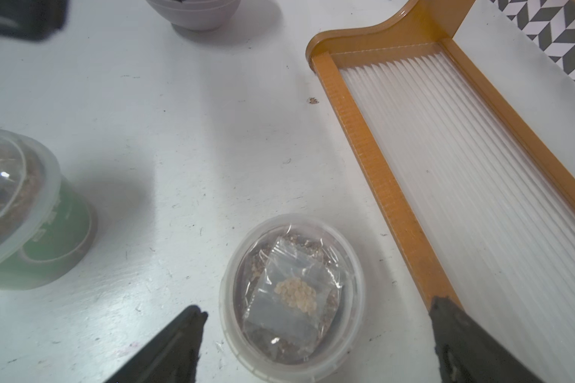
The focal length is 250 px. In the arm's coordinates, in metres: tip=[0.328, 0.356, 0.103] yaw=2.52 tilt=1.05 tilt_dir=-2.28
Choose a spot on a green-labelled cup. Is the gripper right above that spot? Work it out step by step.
Green-labelled cup: at (50, 229)
Going straight down, the gripper lands at: (281, 323)
Error right in the picture: about -0.135 m
Error up in the picture: about 0.037 m
Picture right, in the arm's axes = (cos(yaw), sin(yaw)) = (cos(2.52), sin(2.52)) = (-0.813, 0.582)
Picture up, in the arm's axes = (-sin(yaw), cos(yaw)) = (-0.582, -0.813)
Move = error right * picture right + error up * picture up = -0.135 * (-0.813, 0.582) + 0.037 * (-0.582, -0.813) = (0.088, -0.109) m
New position = tip + move = (0.328, 0.356) + (0.088, -0.109) = (0.416, 0.247) m
Distance to move = sqrt(0.088^2 + (-0.109)^2) = 0.140 m
Lined up (within 0.02 m)? 0.140 >= 0.02, so no
